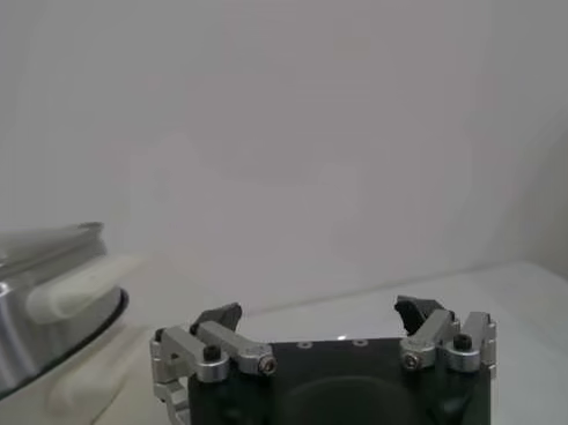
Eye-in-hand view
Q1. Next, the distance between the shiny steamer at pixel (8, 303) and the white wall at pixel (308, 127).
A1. 41.8 cm.

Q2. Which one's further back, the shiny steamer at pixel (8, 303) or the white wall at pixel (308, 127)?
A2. The white wall.

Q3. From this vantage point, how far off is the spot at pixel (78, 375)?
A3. 26.1 cm.

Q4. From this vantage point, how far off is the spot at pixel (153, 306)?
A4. 64.7 cm.

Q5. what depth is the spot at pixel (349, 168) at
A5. 56.4 cm.

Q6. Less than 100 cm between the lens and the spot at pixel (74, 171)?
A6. Yes.

